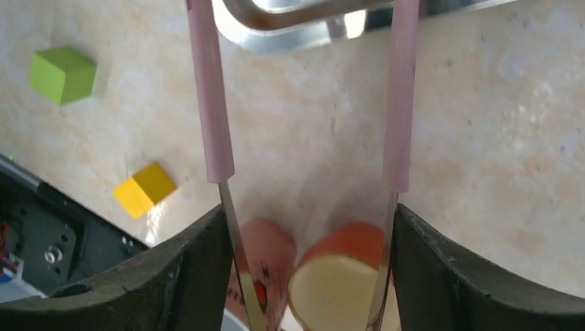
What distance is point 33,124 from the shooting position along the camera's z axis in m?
0.314

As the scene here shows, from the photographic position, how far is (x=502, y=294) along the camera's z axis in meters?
0.069

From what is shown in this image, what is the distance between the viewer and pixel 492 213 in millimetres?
223

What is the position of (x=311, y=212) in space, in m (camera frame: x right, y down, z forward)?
(0.013, 0.031, 0.264)

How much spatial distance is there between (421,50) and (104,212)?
0.871 feet

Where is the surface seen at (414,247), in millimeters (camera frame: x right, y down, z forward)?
(33, 22, 109)

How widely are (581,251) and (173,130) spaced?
0.258 meters

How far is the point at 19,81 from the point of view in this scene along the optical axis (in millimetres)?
301

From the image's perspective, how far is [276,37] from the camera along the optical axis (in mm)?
213

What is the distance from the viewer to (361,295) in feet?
0.681

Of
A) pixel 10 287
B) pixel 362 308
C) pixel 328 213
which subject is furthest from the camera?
pixel 10 287

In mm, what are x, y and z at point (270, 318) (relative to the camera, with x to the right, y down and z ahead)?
(-11, 79, 212)

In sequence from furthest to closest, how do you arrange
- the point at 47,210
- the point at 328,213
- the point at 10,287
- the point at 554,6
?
1. the point at 10,287
2. the point at 47,210
3. the point at 328,213
4. the point at 554,6

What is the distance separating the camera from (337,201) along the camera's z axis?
25.4 cm

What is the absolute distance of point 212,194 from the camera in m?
0.284

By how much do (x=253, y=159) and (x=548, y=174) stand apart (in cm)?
17.1

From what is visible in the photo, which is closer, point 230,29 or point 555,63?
point 555,63

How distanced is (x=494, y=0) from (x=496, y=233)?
0.129 meters

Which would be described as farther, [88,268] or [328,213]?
[88,268]

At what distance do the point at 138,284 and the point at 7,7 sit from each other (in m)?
0.284

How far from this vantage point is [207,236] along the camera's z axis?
112mm

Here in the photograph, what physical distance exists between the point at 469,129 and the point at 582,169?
6.1cm

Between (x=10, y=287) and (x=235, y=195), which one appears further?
(x=10, y=287)
